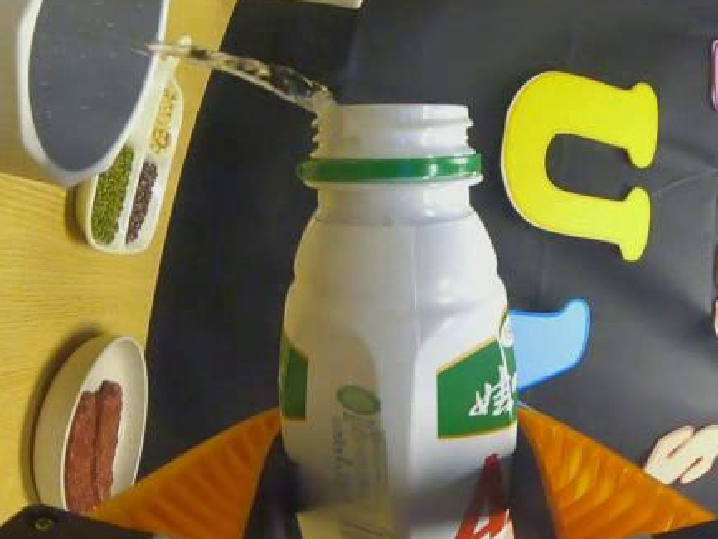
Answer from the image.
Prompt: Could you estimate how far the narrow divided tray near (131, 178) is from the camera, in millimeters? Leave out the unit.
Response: 376

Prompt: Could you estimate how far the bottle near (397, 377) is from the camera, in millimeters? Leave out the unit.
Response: 100

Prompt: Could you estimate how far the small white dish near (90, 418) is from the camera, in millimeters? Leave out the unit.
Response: 365

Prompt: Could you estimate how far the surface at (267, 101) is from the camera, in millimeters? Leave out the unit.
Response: 675

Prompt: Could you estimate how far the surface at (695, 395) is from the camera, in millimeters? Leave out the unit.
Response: 783

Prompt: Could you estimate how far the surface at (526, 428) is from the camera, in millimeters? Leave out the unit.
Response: 127

